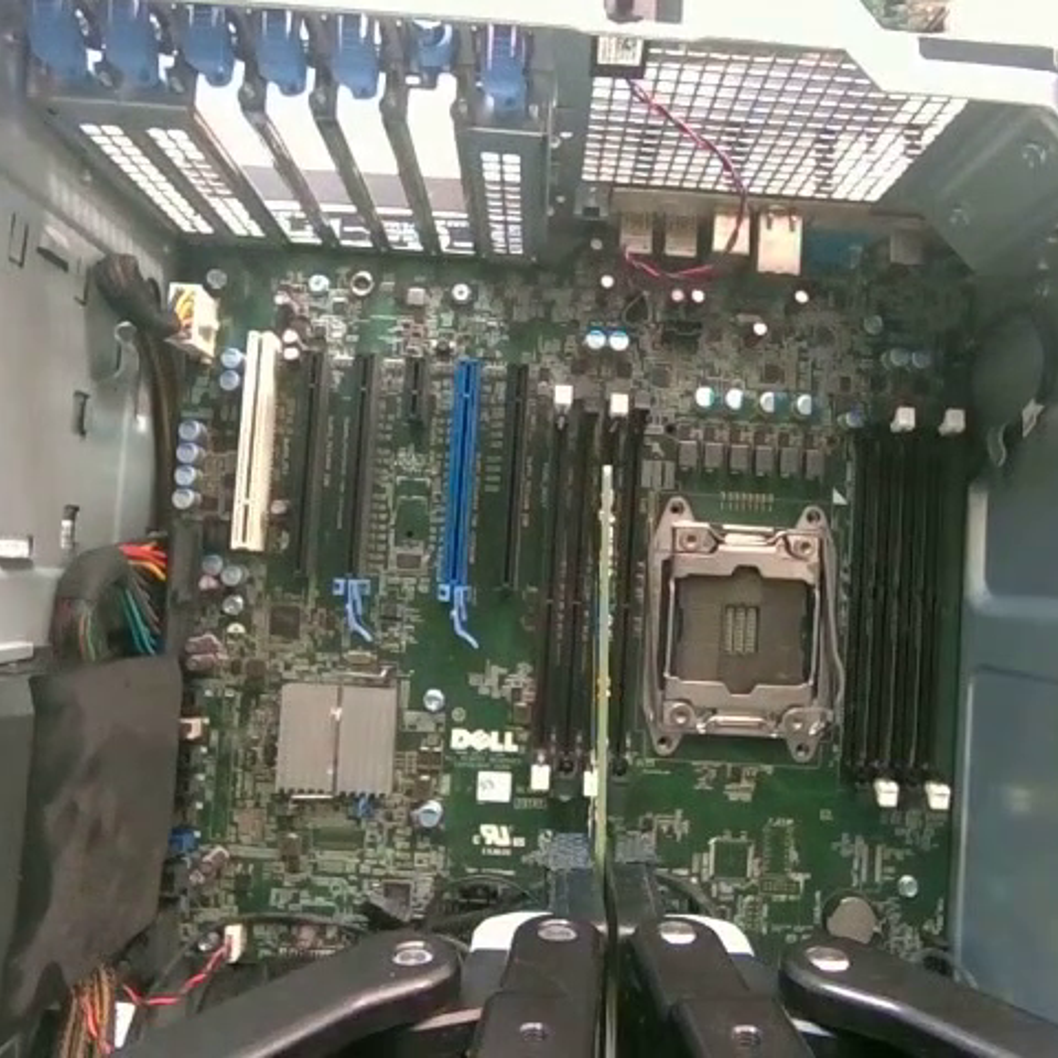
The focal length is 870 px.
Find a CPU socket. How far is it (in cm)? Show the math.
Position in the image: (739, 627)
Edges: (738, 735), (746, 528)
Size in the image = √((746 - 738)² + (735 - 528)²) = 207 px
Actual size ≈ 8.3 cm
Distance = focal length · actual size / size in the image = 870 · 8.3 / 207 = 34.9 cm
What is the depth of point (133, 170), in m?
0.29
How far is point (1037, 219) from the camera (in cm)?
27.2
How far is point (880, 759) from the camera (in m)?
0.35
